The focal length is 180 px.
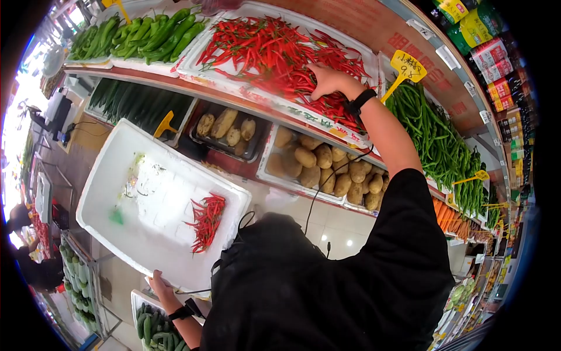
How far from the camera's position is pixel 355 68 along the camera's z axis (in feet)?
1.72

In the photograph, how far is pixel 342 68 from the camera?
20.52 inches

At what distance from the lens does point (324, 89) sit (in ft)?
1.34

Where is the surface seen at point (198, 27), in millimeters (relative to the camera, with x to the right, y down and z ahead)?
(-237, -428, 390)

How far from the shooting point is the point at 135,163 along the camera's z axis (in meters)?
0.68

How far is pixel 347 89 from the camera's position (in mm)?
348

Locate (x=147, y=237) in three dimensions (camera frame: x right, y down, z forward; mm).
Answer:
(-580, 321, 612)

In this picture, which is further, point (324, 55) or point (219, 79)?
point (324, 55)

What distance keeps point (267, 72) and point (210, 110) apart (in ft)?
1.48

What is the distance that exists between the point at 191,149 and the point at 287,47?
1.915ft

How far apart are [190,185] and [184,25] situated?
0.70 m

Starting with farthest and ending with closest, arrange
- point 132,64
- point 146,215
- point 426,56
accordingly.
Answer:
point 146,215, point 426,56, point 132,64

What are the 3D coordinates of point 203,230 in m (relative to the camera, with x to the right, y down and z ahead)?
(-0.327, 0.294, 0.735)

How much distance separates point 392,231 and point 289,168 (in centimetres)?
55.5

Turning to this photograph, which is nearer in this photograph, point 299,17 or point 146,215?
point 299,17

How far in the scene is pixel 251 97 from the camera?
1.376 ft

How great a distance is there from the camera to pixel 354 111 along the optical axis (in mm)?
370

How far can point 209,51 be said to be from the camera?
1.412ft

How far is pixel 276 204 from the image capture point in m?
1.09

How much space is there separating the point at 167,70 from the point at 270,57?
0.964 ft

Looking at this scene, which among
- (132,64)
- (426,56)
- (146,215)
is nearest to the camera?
(132,64)

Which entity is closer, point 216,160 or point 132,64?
point 132,64

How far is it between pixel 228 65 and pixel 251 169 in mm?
463
